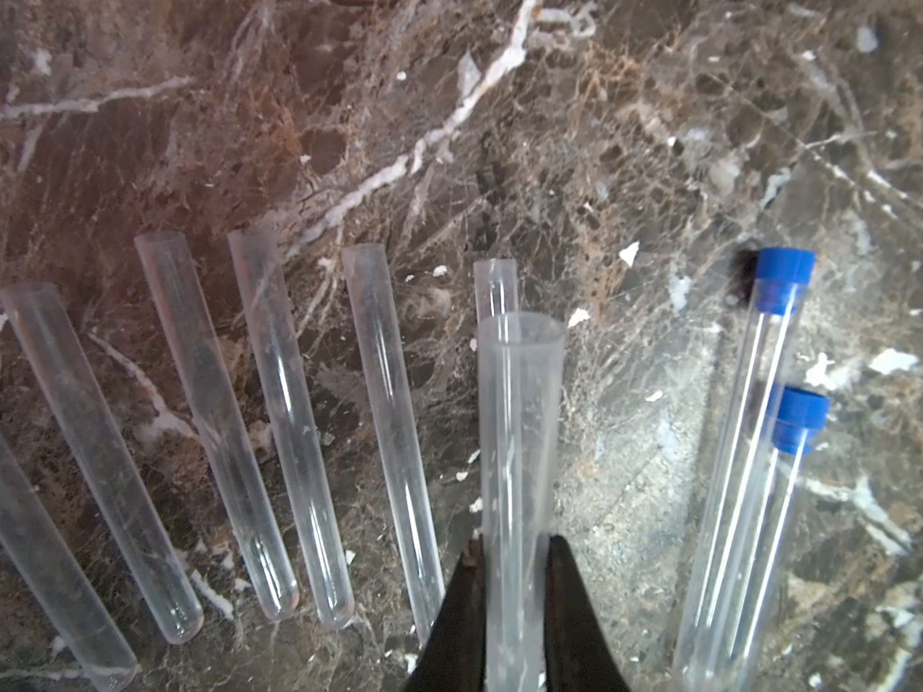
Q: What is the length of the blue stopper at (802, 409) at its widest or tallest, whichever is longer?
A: 2.1 cm
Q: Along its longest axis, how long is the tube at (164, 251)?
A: 16.2 cm
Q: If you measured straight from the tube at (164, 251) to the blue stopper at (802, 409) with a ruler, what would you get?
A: 24.5 cm
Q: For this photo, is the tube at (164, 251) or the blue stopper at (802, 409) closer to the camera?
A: the blue stopper
